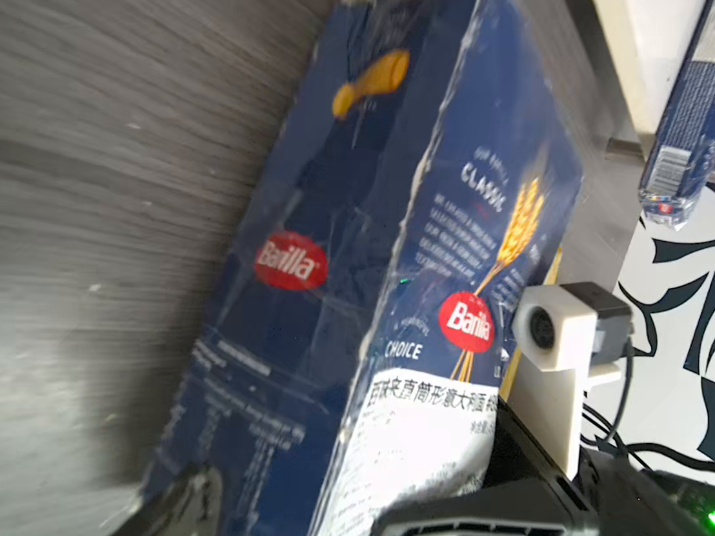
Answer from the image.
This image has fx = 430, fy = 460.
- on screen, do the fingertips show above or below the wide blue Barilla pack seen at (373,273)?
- Below.
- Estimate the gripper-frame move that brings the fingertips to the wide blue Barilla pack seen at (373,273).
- 0.8 cm left, then 2.3 cm up, then 4.8 cm forward.
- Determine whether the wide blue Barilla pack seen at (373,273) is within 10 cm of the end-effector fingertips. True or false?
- True.
